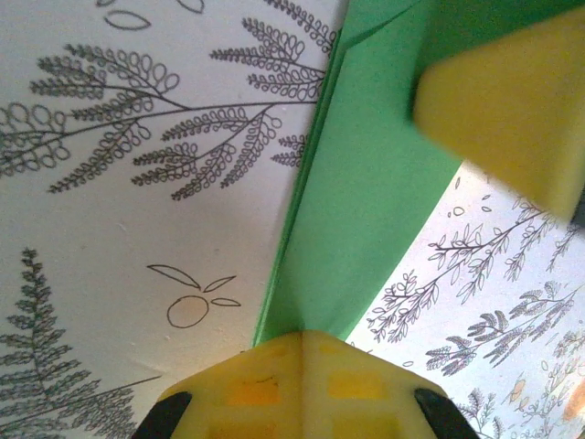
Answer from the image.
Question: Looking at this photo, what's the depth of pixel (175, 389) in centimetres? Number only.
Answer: 6.5

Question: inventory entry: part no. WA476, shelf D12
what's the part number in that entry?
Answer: WA476

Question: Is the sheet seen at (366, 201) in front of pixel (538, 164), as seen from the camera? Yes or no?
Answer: No

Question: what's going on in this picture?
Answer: a close-up of yellow gripper fingers next to a green strip, with white surfaces covered in line-drawn leafy branches on either side and a blurry yellow object at the top right.

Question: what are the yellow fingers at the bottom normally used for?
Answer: they're for gripping and holding things.

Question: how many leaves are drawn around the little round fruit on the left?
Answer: three

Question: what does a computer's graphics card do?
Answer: it handles the work of drawing images and video for the screen.

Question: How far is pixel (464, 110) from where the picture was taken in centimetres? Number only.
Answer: 7.1

